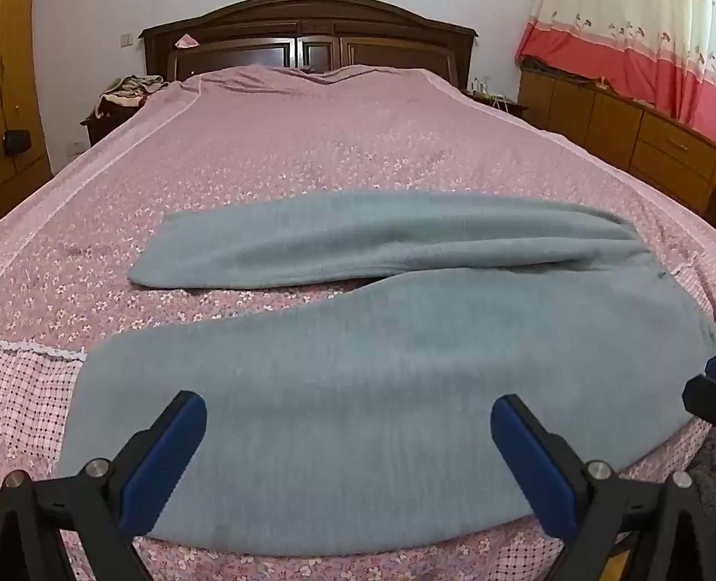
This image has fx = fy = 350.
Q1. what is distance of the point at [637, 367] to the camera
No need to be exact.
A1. 23 cm

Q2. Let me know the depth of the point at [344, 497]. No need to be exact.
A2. 16 cm

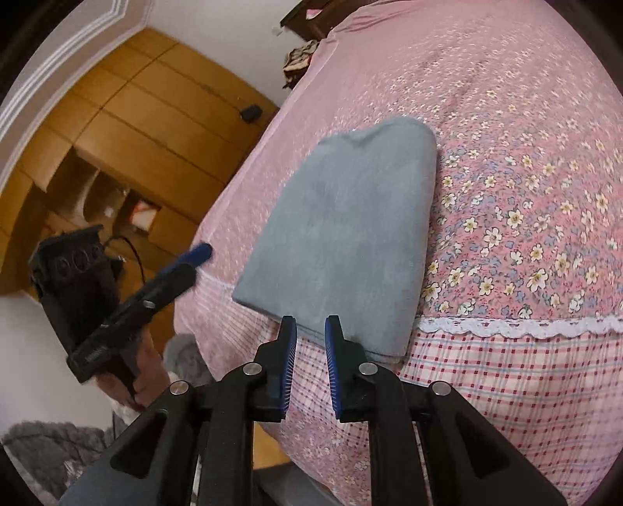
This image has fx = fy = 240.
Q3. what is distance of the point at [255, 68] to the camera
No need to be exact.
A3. 192 cm

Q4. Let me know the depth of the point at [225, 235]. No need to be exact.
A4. 57 cm

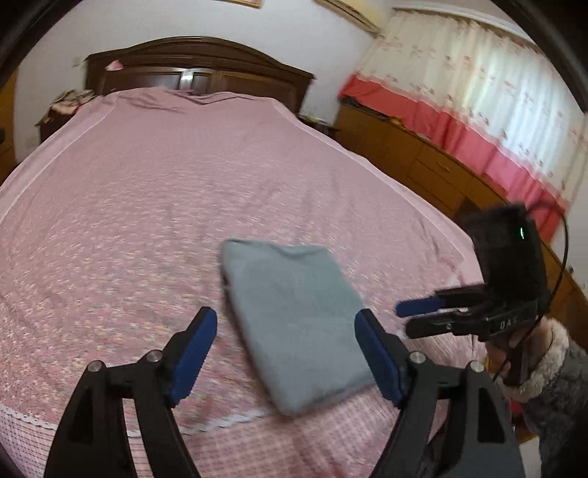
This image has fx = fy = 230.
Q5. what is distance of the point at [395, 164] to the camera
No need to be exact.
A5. 203 cm

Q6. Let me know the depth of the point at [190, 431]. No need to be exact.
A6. 14 cm

